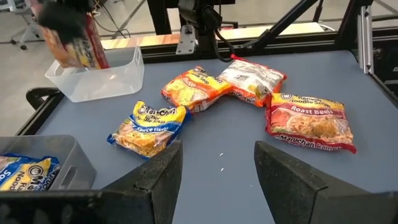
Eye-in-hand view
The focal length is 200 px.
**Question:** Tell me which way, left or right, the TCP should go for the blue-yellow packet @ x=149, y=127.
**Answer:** Left.

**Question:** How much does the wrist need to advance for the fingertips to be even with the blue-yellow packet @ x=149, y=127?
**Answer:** ~8.8 inches.

